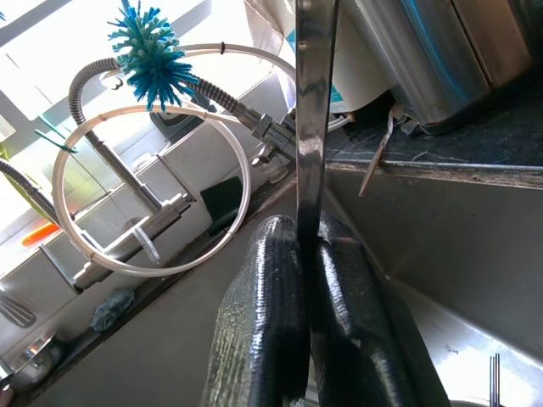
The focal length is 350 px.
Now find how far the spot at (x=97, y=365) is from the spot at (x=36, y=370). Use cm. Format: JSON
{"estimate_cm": 7.1}
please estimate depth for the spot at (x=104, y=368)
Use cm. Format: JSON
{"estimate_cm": 43.8}
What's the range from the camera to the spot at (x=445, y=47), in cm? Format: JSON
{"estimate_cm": 26.4}
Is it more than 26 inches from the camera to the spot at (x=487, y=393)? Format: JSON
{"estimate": false}
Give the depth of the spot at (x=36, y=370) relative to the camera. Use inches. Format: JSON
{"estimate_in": 16.5}
